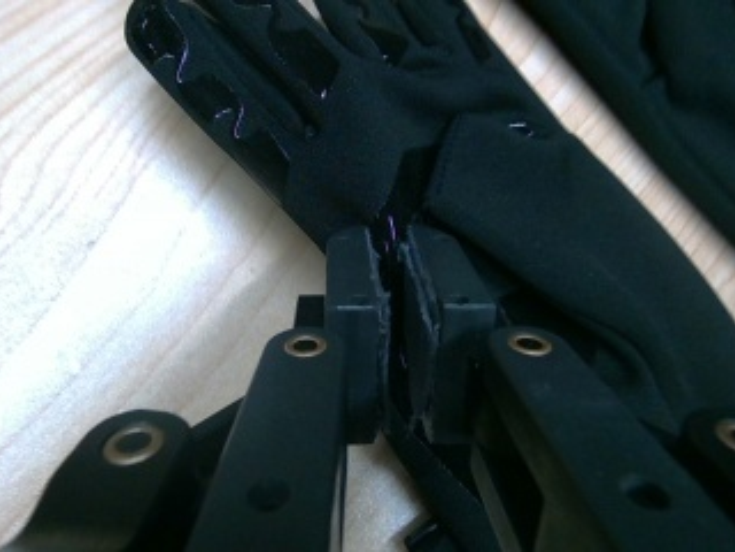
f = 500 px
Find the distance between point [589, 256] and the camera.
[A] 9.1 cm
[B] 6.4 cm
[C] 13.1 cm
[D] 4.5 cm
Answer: C
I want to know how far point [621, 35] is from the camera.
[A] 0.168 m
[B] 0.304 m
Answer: A
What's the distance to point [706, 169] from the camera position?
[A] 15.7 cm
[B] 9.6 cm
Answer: A
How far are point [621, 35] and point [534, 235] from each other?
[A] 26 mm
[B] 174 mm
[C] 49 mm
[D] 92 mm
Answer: D
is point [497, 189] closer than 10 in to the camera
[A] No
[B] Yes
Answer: B
